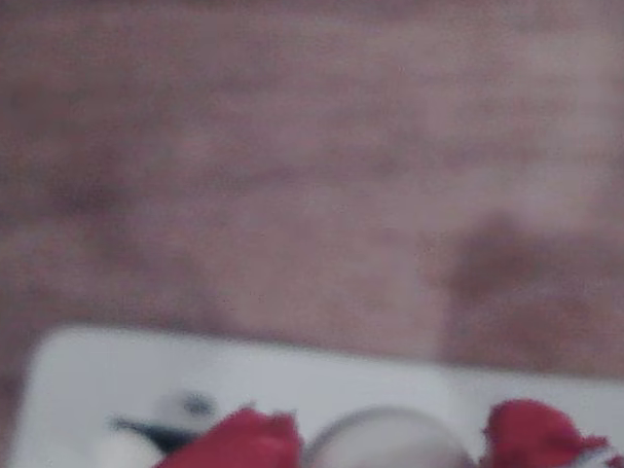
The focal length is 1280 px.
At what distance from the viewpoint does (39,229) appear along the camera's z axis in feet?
0.963

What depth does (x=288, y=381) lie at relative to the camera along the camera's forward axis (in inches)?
10.59

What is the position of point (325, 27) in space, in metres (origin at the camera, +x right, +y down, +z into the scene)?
(0.003, -0.049, 0.302)

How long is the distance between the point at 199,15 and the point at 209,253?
0.208ft

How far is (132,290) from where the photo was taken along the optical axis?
0.284 metres

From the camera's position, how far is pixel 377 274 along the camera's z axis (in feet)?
0.903

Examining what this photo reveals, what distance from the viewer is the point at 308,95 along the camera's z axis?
0.295m

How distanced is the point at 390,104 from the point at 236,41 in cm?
4.2

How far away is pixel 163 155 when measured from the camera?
0.296 metres

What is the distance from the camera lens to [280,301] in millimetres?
277

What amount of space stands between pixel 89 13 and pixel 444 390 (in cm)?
13.3

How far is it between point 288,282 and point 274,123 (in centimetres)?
3.9

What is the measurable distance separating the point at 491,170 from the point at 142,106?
0.278 ft

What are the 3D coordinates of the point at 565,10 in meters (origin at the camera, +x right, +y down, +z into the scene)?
(0.060, -0.053, 0.293)

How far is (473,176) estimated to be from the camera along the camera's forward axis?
28.0cm

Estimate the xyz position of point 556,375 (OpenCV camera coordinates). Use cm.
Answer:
(5.1, 3.0, 26.0)

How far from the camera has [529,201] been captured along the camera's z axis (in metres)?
0.276
